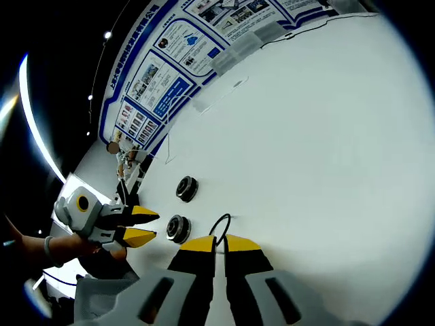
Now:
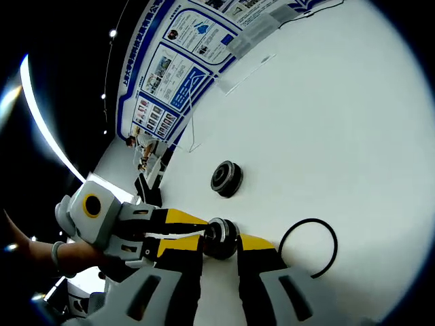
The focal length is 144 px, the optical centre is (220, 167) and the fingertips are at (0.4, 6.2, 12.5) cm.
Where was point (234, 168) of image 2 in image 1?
[191, 182]
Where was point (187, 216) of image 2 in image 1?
[147, 210]
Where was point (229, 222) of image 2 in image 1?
[185, 218]
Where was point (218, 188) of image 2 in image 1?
[180, 195]
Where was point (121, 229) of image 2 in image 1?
[101, 223]
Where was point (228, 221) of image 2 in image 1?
[184, 217]
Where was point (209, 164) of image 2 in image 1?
[178, 176]
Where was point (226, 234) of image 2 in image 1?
[181, 227]
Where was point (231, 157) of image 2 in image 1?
[194, 172]
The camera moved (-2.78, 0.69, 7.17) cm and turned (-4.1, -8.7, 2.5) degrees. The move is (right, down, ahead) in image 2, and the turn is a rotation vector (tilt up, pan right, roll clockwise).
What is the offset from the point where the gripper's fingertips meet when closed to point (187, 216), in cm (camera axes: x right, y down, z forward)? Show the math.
Match in image 1: (147, 210)
Lens distortion: too large to triangulate
Estimated depth ~ 14.4 cm
Right of the camera ~ -3.4 cm
Down from the camera ~ 5.1 cm
Offset = (right, down, depth) - fingertips = (-3.4, 5.1, 14.4) - (0.4, 6.2, 12.5) = (-3.8, -1.1, 1.9) cm
Is that point where the fingertips would close? no
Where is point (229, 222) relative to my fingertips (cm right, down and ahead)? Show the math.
Match in image 1: (185, 218)
Lens distortion: too large to triangulate
Estimated depth ~ 13.3 cm
Right of the camera ~ 0.9 cm
Down from the camera ~ 5.3 cm
Offset = (right, down, depth) - fingertips = (0.9, 5.3, 13.3) - (0.4, 6.2, 12.5) = (0.5, -0.9, 0.8) cm
Is that point where the fingertips would close? maybe
